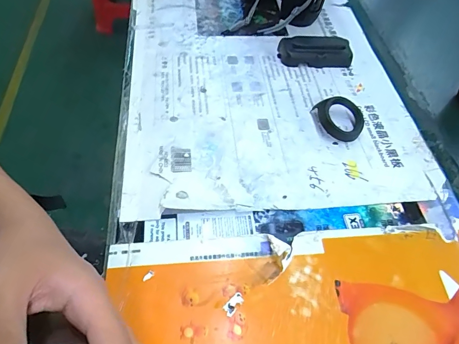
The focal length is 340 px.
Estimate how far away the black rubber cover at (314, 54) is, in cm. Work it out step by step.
Edges: (277, 52), (352, 53)
Physical size ≈ 11.1 cm
Apparent size = √((352 − 277)² + (53 − 52)²) = 75 px
Depth = focal length × physical size ÷ apparent size = 340 × 11.1 ÷ 75 = 50.3 cm
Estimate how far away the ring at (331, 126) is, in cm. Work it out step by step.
Edges: (326, 98), (355, 139)
Physical size ≈ 6.3 cm
Apparent size = √((355 − 326)² + (139 − 98)²) = 50 px
Depth = focal length × physical size ÷ apparent size = 340 × 6.3 ÷ 50 = 42.8 cm
